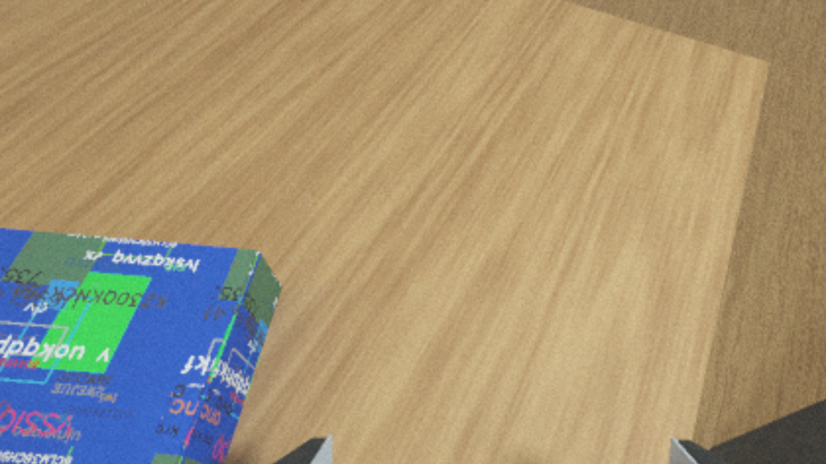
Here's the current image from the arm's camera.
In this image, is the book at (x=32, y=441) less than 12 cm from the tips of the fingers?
no

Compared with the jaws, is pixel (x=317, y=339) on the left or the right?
left

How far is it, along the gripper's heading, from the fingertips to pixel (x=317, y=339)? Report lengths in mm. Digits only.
81

